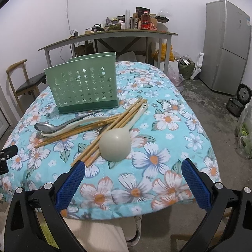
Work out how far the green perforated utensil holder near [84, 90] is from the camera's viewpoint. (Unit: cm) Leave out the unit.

27.8

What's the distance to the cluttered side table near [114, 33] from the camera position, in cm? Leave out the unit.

67.4

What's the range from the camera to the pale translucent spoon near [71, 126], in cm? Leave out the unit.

24.4

